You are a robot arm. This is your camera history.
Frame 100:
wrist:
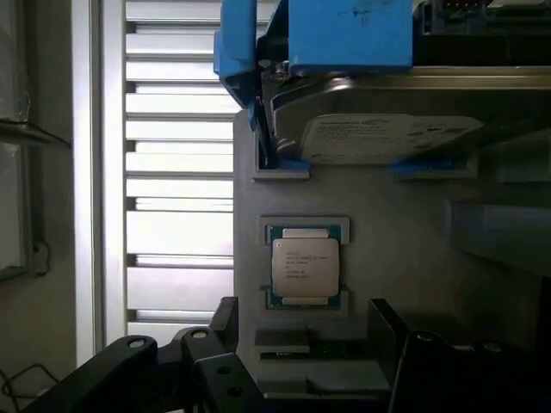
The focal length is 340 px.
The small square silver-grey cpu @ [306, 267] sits 8 inches from the camera.
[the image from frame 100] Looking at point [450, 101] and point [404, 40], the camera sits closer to point [404, 40].
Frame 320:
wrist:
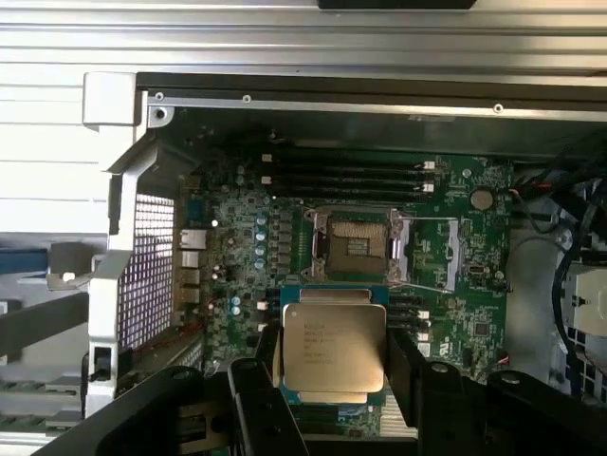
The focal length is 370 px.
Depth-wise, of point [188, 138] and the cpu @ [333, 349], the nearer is the cpu @ [333, 349].
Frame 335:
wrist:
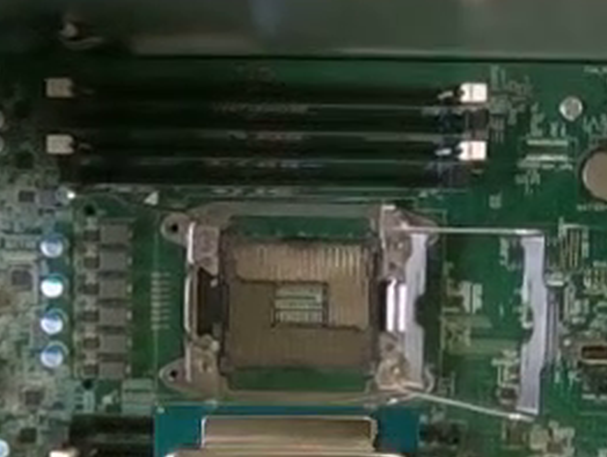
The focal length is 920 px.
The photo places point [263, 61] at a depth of 14 inches.
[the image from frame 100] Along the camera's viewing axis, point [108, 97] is 9 inches out.
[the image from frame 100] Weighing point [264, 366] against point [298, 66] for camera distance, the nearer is point [298, 66].
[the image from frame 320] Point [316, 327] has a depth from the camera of 5 inches.
